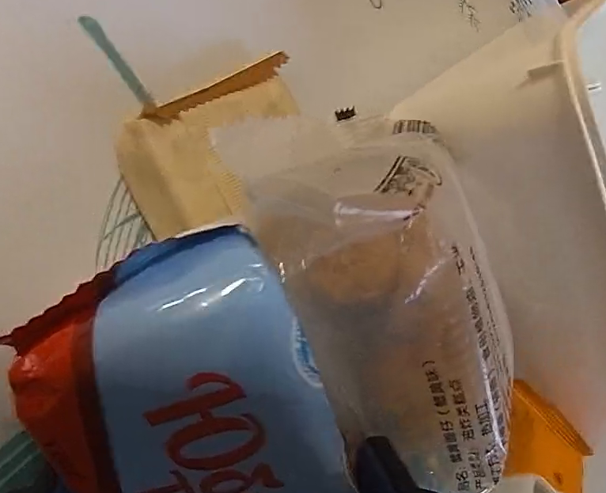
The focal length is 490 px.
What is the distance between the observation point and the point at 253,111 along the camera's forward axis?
135mm

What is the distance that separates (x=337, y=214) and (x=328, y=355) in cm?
2.9

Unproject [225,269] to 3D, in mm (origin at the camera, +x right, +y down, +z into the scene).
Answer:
(-14, 4, 85)

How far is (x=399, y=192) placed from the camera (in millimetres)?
104

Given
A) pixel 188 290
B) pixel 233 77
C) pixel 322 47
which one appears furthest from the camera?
pixel 322 47

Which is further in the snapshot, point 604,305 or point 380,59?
point 380,59

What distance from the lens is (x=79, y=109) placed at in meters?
0.12

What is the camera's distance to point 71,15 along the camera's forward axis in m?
0.12

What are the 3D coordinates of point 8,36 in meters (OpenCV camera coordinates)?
(-0.075, -0.060, 0.105)

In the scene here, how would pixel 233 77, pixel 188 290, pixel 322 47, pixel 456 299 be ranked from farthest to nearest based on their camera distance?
1. pixel 322 47
2. pixel 233 77
3. pixel 456 299
4. pixel 188 290

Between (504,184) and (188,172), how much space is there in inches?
3.80

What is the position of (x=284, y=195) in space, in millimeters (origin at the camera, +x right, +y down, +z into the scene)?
(-4, -11, 102)

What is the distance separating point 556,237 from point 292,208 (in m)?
0.09

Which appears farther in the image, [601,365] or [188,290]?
[601,365]

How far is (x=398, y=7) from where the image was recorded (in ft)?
0.69

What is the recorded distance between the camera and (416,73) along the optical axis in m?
0.21

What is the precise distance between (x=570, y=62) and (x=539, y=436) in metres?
0.14

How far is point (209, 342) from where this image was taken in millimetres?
80

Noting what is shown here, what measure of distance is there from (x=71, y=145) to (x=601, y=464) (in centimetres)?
23.1

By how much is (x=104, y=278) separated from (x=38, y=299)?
1.28 inches

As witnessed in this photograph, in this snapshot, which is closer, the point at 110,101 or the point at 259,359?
the point at 259,359

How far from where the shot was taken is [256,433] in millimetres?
83

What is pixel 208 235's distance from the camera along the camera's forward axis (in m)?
0.09
